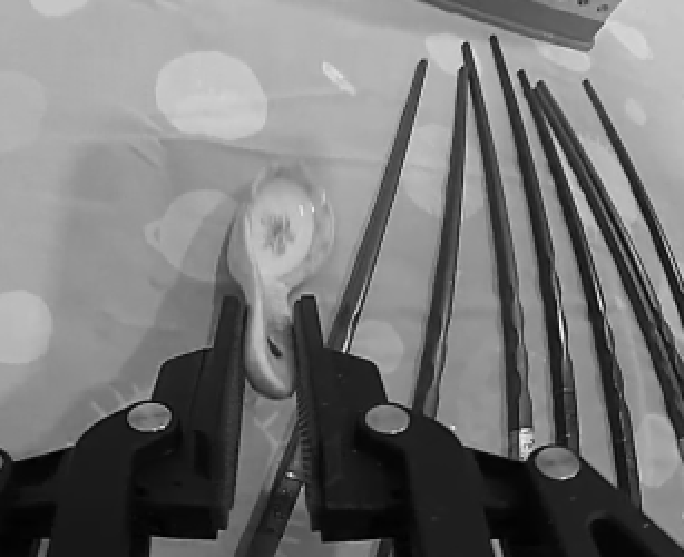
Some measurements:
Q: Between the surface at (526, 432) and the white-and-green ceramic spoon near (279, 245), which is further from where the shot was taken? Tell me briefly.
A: The surface at (526, 432) is the more distant one.
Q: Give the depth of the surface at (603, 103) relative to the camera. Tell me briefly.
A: Somewhere near 30.9 cm.
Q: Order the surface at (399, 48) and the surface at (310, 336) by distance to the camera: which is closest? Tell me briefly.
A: The surface at (310, 336) is the nearer one.
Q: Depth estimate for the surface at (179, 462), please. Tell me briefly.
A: Depth: 7.7 cm.
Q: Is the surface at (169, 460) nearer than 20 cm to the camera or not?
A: yes
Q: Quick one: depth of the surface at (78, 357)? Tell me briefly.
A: That's 15.3 cm.
